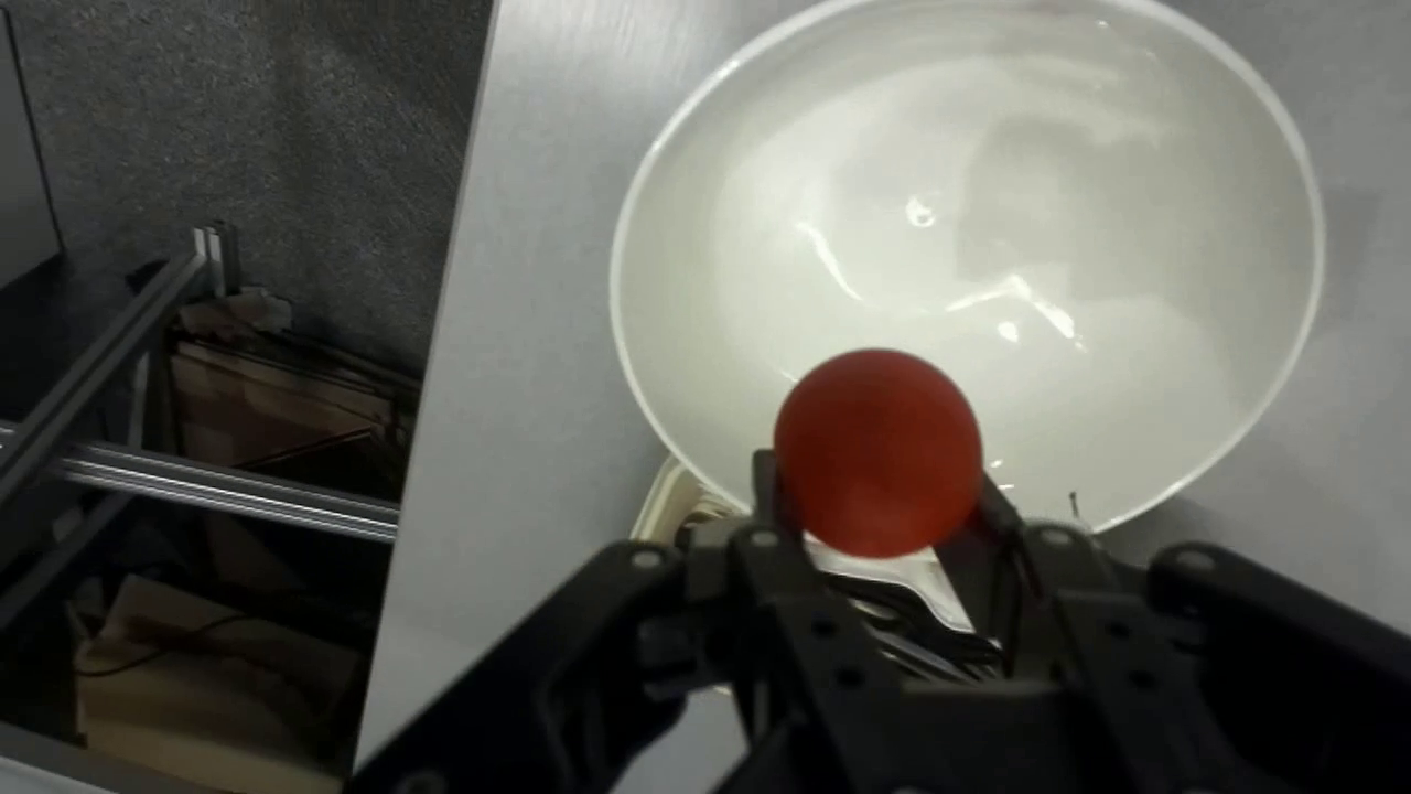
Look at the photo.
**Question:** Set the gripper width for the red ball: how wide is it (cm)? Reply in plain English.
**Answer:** Roughly 3.7 centimeters.

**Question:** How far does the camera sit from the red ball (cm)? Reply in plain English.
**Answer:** That's 14.6 centimeters.

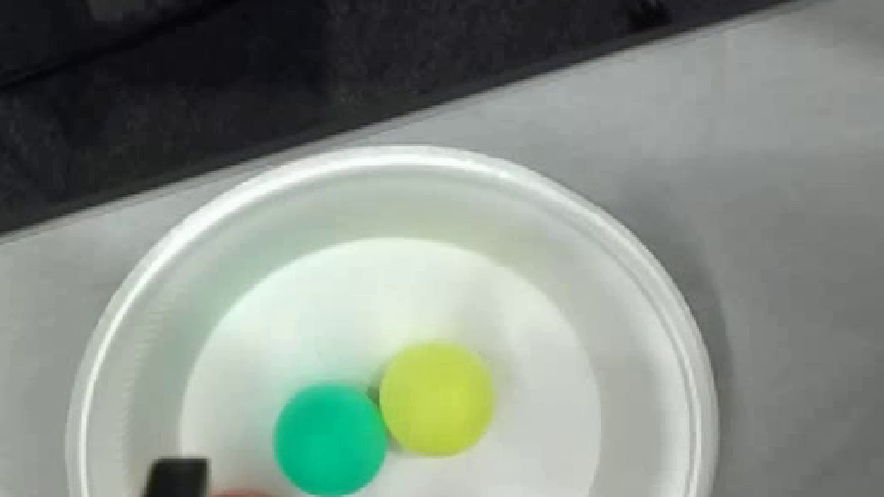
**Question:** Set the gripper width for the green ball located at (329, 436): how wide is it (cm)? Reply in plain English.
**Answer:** Roughly 3.8 centimeters.

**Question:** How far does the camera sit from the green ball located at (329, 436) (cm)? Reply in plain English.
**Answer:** That's 42.9 centimeters.

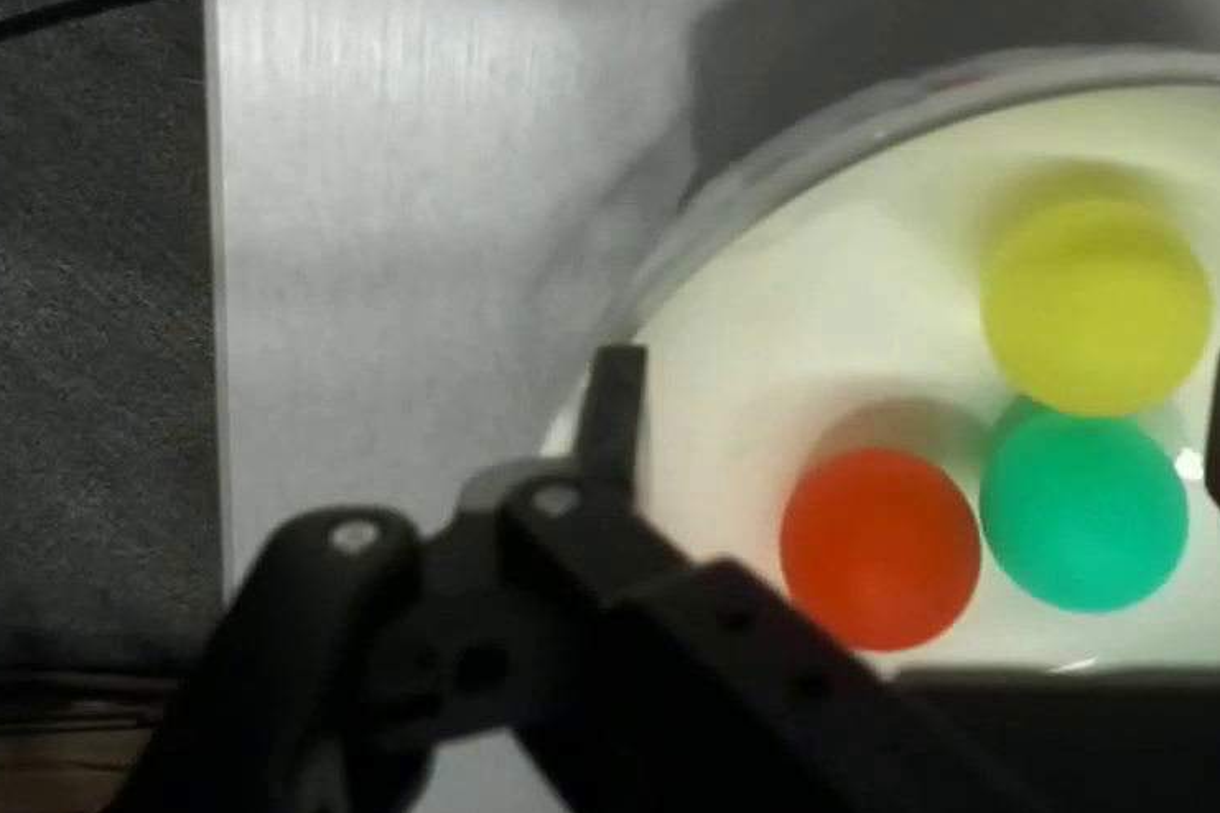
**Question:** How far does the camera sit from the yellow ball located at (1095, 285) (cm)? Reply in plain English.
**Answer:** That's 20.5 centimeters.

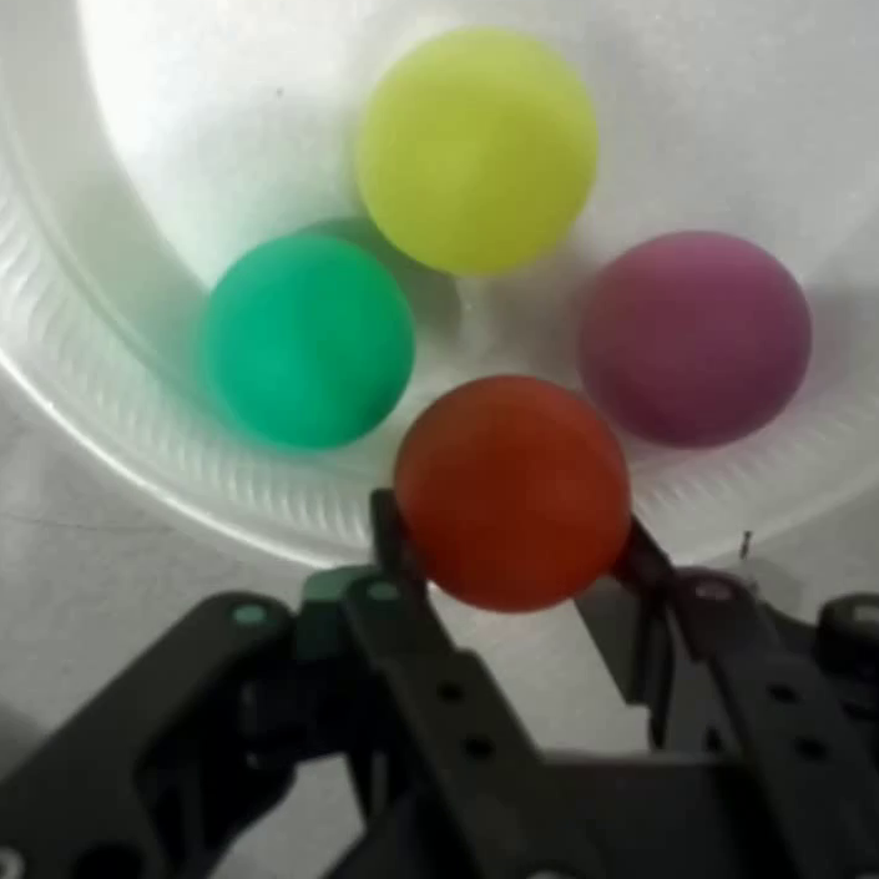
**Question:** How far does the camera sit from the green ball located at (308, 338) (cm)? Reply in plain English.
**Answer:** That's 16.1 centimeters.

